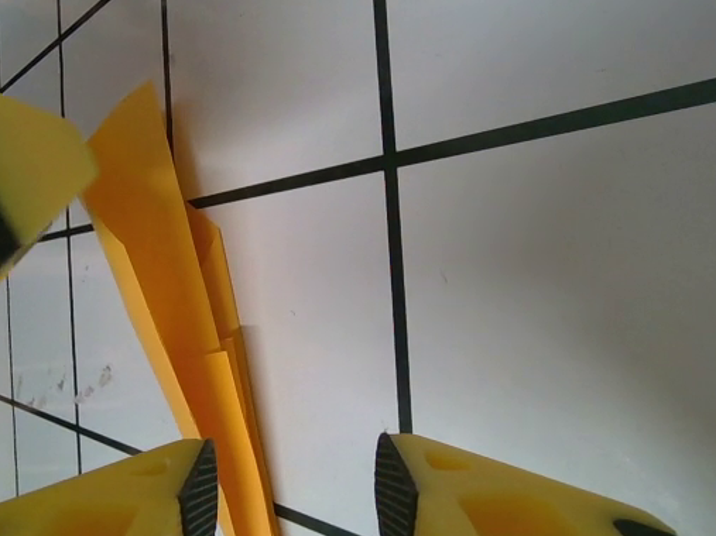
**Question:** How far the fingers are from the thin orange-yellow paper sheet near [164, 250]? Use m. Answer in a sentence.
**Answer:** From the end effector fingertips to the thin orange-yellow paper sheet it is 0.110 metres.

